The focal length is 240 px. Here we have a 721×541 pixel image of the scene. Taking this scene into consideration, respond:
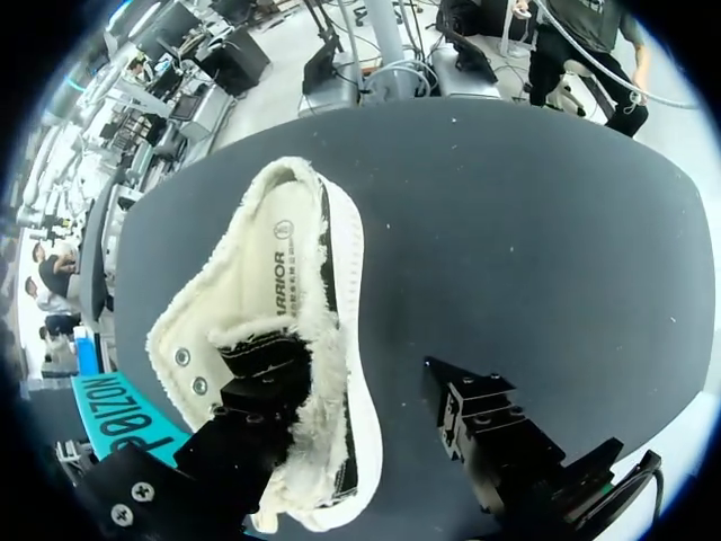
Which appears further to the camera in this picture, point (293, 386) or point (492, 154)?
point (492, 154)

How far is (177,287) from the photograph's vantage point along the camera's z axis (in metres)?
0.214

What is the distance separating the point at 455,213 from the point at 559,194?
0.296ft

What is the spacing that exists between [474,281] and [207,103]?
1.997 m

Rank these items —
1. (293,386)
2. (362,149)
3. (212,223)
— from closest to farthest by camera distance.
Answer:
(293,386), (362,149), (212,223)

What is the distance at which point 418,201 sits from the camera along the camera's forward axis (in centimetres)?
15.5

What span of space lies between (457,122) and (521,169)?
63 mm

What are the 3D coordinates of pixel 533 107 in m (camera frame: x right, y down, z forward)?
(0.154, -0.157, 0.136)

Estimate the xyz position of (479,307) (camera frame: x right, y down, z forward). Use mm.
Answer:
(71, 19, 137)

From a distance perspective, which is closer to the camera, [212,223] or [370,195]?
[370,195]

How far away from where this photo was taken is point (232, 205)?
0.200 m

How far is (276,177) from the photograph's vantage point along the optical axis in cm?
13.2

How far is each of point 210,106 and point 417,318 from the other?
1.983 metres

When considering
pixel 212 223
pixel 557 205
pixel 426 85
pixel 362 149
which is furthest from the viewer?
pixel 426 85

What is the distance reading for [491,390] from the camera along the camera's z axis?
7.9 cm

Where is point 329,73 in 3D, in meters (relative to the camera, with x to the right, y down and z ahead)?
(-0.153, -0.827, 0.697)

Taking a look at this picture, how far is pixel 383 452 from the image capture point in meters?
0.140

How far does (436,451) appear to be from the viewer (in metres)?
0.132

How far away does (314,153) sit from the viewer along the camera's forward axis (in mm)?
181

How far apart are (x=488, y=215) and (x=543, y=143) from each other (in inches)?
3.75

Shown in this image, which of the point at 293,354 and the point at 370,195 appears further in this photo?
the point at 370,195

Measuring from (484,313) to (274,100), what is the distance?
1750mm

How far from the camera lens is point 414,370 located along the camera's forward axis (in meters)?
0.143
